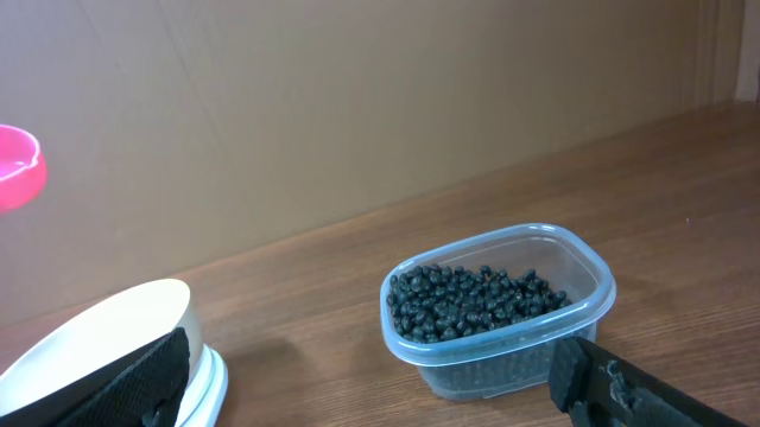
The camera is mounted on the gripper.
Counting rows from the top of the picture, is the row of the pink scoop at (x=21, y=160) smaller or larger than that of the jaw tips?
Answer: Smaller
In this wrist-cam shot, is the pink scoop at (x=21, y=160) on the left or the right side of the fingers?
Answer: left
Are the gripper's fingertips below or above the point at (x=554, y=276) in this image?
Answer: Below
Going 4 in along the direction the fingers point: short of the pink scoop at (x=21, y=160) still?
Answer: Yes
